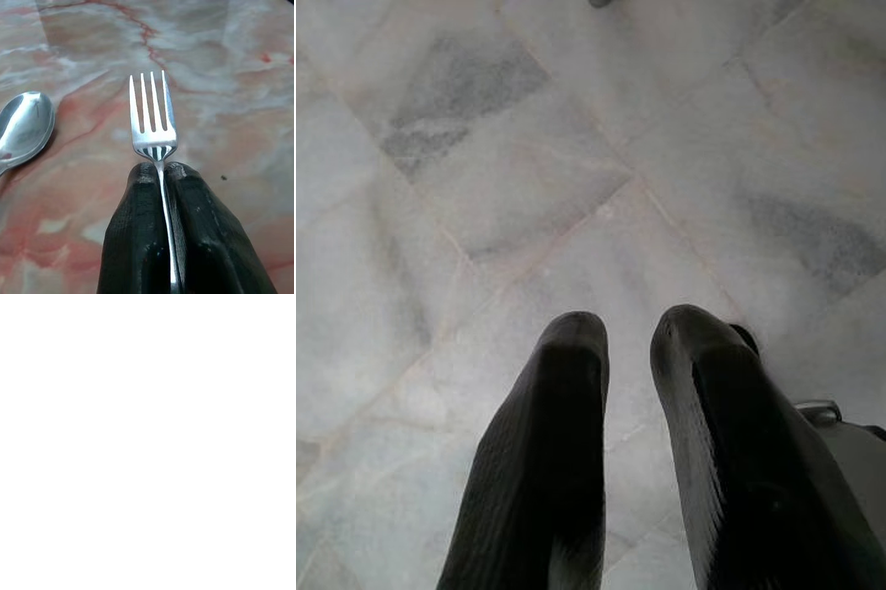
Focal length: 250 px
dist the spoon @ 14,138 to the fork @ 154,139 (inches)? Leave out the unit. -> 3.2
camera to the spoon @ 14,138 distance pls
Measure in inches. Leave out the unit. -> 5.6
So how far away from us is the fork @ 154,139 in this picture (inches)? Leave out the unit. -> 5.4
Camera-to-point 86,26 range (inches)? Leave out the unit. -> 12.9
